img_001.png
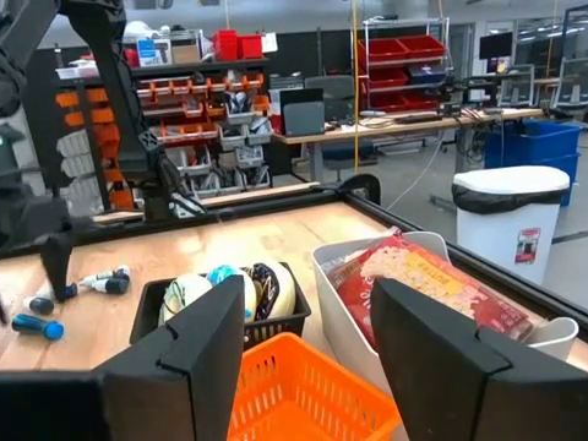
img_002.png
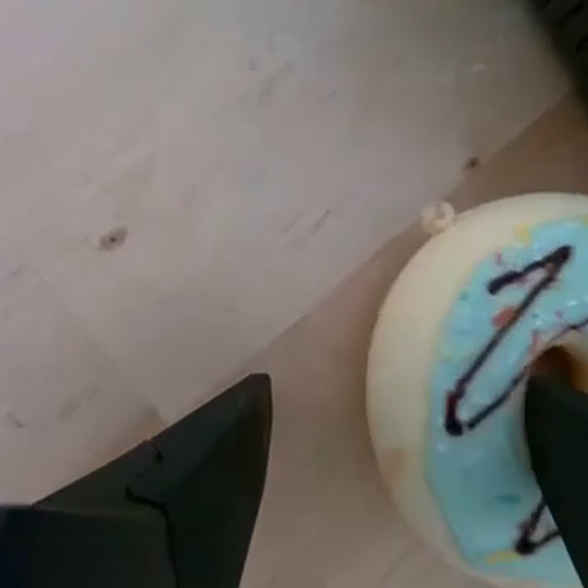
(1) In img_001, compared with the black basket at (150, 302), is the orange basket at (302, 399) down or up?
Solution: down
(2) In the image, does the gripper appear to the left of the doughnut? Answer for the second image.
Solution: yes
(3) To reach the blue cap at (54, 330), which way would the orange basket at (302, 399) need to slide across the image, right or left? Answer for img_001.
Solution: left
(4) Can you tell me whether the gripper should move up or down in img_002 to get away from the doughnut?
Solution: down
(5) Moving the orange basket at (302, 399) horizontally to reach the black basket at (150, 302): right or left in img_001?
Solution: left
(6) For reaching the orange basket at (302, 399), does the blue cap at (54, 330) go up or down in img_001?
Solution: down
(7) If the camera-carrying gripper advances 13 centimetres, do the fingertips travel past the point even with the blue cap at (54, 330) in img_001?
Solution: no
